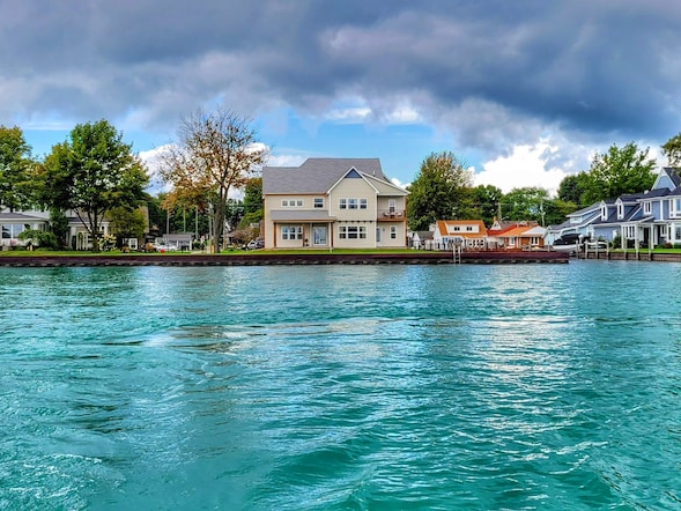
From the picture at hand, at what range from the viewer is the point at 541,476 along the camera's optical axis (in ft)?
19.7

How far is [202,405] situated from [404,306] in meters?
12.9

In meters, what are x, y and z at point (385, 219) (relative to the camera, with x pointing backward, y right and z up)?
(-67.37, 4.82, 3.90)

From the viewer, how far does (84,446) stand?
6.81 meters

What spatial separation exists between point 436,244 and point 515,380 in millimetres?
70784

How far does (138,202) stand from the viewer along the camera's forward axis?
6429 centimetres

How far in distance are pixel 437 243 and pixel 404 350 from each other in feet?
223

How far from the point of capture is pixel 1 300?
2331 centimetres

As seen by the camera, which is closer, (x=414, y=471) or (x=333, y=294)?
(x=414, y=471)

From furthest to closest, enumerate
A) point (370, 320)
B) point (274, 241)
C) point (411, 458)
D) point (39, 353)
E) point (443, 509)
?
point (274, 241)
point (370, 320)
point (39, 353)
point (411, 458)
point (443, 509)

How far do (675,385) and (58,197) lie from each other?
204 ft

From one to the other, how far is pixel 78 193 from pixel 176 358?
5553 cm

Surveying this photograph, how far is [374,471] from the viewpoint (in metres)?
6.22

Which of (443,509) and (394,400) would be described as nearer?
(443,509)

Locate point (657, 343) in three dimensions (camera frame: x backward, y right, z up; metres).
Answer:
(-13.24, 6.64, -1.85)

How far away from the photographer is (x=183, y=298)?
24.1 m

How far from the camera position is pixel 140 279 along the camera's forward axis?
1454 inches

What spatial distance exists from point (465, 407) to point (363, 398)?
4.65ft

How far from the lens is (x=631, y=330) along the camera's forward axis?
1532cm

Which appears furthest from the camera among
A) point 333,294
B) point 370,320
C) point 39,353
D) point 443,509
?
point 333,294

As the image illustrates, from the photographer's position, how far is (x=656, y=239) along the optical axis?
73.3m

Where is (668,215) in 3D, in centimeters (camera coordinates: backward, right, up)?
(-6950, 3611, 439)

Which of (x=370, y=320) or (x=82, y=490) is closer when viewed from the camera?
(x=82, y=490)
